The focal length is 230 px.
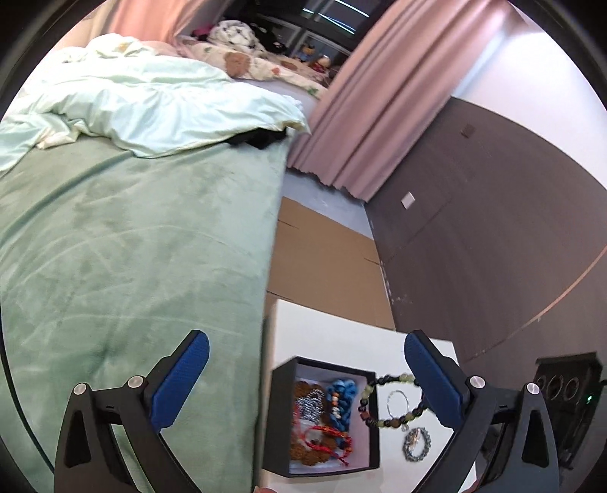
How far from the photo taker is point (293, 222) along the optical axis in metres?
1.202

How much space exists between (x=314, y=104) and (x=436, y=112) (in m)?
0.835

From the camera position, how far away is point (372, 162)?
145.5cm

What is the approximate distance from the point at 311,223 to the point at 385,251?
486 millimetres

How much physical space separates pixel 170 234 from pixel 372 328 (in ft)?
1.097

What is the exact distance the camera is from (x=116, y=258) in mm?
210

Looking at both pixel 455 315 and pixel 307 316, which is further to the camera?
pixel 455 315

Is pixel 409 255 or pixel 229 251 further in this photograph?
pixel 409 255

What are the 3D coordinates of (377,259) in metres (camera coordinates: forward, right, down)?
(1.384, 0.444, -0.026)

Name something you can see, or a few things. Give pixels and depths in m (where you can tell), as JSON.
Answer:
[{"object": "black box", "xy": [374, 447], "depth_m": 0.174}, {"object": "chain bracelet", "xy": [417, 444]}, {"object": "beaded bracelet", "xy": [390, 399]}]

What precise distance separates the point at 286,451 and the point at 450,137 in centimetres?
156.8

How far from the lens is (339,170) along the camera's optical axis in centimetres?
149.5

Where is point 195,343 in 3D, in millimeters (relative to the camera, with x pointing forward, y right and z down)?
(92, -49, 36)

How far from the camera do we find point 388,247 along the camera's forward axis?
135.0 centimetres

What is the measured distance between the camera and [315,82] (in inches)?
46.51

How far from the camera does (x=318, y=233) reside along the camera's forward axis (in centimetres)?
124.4

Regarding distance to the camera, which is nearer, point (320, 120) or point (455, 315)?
point (455, 315)

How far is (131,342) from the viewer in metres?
0.174
